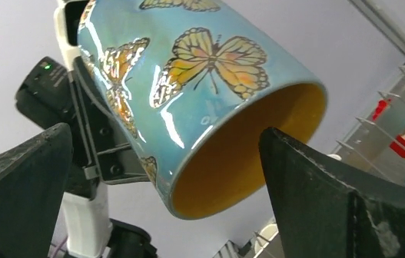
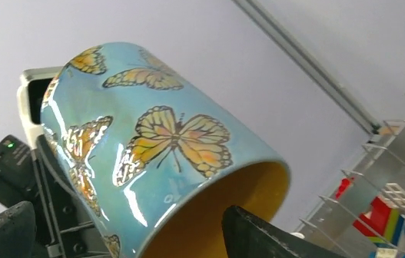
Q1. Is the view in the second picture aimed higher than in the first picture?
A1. yes

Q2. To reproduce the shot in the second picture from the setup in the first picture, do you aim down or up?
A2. up

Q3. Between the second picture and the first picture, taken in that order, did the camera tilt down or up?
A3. down

